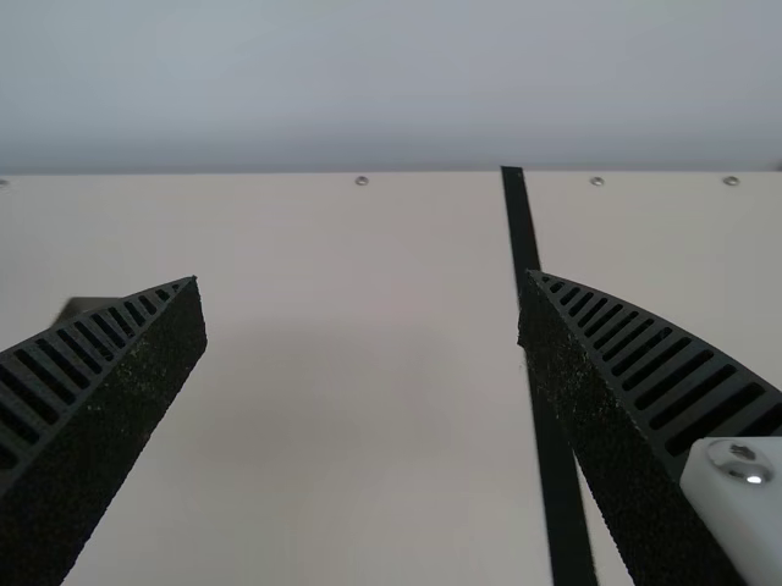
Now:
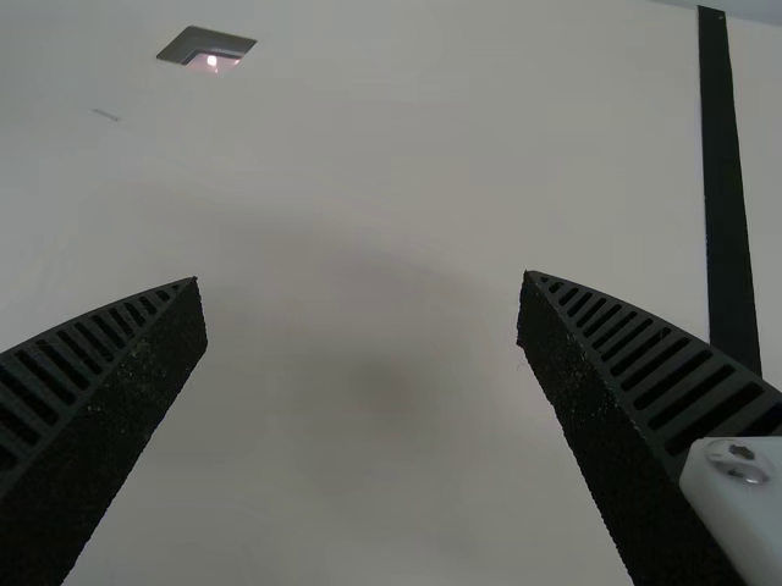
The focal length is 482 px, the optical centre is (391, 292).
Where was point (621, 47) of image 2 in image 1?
[443, 224]
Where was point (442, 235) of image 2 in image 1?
[313, 463]
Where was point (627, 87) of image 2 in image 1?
[452, 264]
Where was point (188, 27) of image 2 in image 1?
[70, 300]
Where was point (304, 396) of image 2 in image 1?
out of view
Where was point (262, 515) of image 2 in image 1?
out of view
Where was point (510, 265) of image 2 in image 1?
[373, 477]
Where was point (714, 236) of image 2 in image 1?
[538, 395]
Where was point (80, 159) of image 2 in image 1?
out of view
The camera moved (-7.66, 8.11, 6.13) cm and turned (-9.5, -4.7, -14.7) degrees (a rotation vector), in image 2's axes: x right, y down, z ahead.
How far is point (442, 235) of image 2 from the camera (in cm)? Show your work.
Match in image 1: (313, 463)
Lens distortion: small
Corrected for the turn = (313, 463) rotated by (9.5, 4.7, 14.7) degrees = (326, 358)
Disparity in y = 358 − 235 = 123 px
Pixels from centre = 358 − 292 = 66 px
Depth = (focal length × move down − pixels from centre × move ahead) ÷ disparity = (482 × 8.11 − 66 × 6.13) ÷ 123 = (3909.02 − 404.58) ÷ 123 = 3504.44 ÷ 123 = 28.5 cm
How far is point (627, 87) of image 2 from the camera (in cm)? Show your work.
Match in image 1: (452, 264)
Lens distortion: small
Corrected for the turn = (452, 264) rotated by (9.5, 4.7, 14.7) degrees = (510, 205)
Disparity in y = 205 − 87 = 118 px
Pixels from centre = 205 − 292 = -87 px
Depth = (focal length × move down − pixels from centre × move ahead) ÷ disparity = (482 × 8.11 − (-87) × 6.13) ÷ 118 = (3909.02 − (-533.31)) ÷ 118 = 4442.33 ÷ 118 = 37.6 cm
